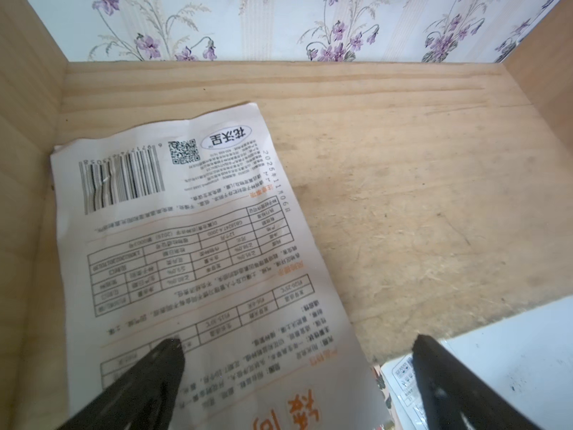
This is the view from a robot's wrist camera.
1. How far away does the light wooden shelf @ (442,186) sit from the point where this was shot in cm? Answer in JSON.
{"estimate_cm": 16}
2. Pixel (297,27) or the white printed seed bag @ (189,241): which one is farther away from the camera? Answer in JSON.
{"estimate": "pixel (297,27)"}
3. What depth would a depth sensor at the camera report for pixel (361,231) in cm? Answer in JSON.
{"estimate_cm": 14}
4. Is pixel (201,47) or is pixel (363,256) the farther one from the camera? Answer in JSON.
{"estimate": "pixel (201,47)"}
